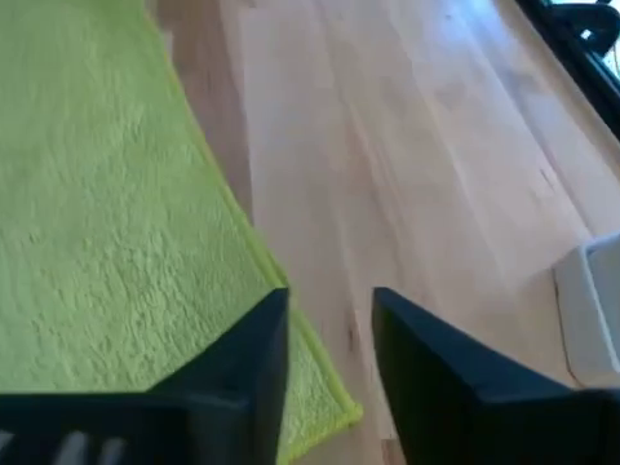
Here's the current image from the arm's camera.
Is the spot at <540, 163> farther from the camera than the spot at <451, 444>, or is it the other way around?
The farther one is the spot at <540, 163>.
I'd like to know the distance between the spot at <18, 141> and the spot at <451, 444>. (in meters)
Around 0.213 metres, point to point.
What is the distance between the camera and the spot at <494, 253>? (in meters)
That's 0.239 metres.
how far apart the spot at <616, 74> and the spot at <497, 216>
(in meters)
Estimated: 0.257 metres.
